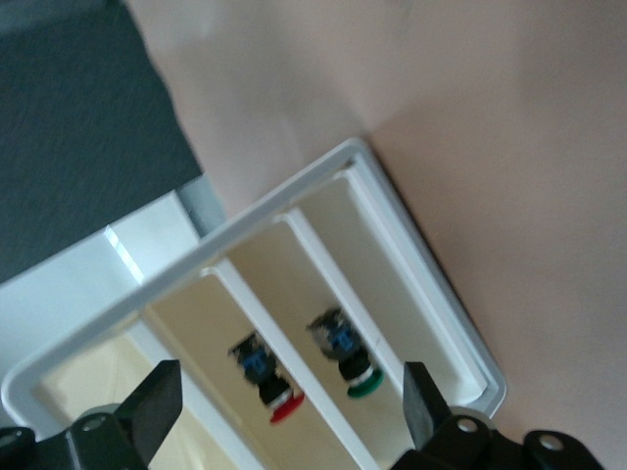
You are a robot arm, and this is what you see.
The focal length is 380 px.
Question: What's the z-distance of the surface at (131, 438) from the camera in centimeters? Roughly is fine. Return JSON.
Answer: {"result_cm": 11}

Question: Camera distance of the surface at (351, 334) in centimeters? Roughly is fine. Return JSON.
Answer: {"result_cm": 34}

Question: 80 centimeters — is the green button seen at (350, 359) closer than that to the camera? Return JSON.
Answer: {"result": true}

Question: Report the point-to-point distance between the green button seen at (350, 359) and the surface at (371, 189). In centimeters, please. Roughly is fine. Return JSON.
Answer: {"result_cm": 15}

Question: Is the surface at (371, 189) more remote from the camera than the surface at (399, 70)? Return JSON.
Answer: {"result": true}

Question: Tell me the distance from the viewpoint to the surface at (409, 16). In centimeters, please. Roughly is fine. Return JSON.
Answer: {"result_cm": 23}

